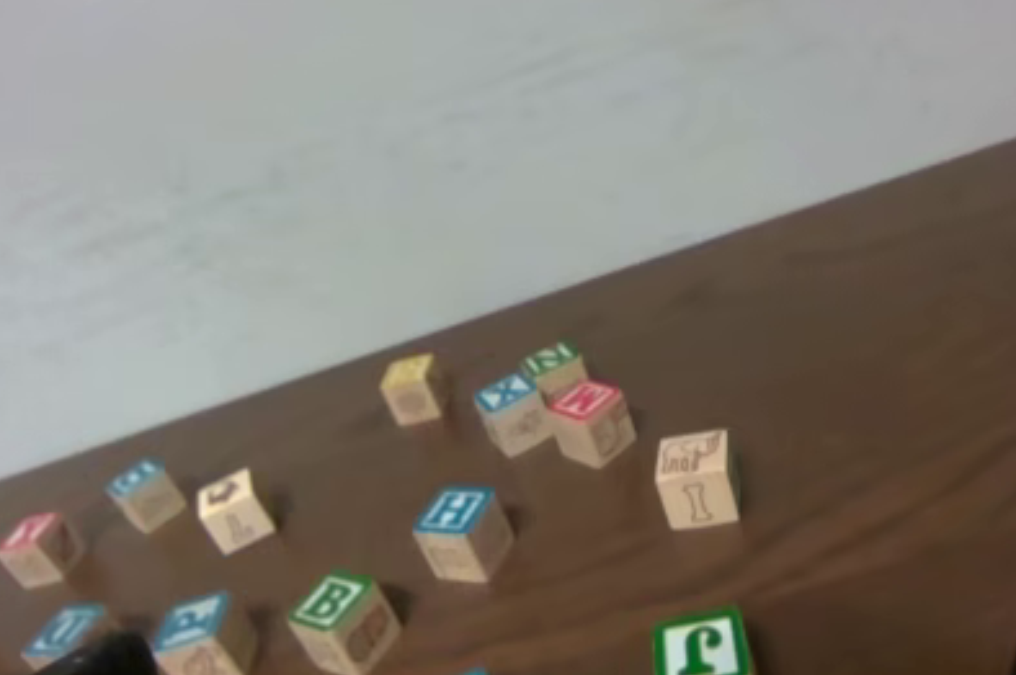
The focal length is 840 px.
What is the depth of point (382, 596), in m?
0.356
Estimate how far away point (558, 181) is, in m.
0.593
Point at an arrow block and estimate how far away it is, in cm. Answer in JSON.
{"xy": [235, 519], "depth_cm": 45.0}
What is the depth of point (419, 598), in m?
0.381
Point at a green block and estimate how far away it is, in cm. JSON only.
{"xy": [700, 645], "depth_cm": 27.2}
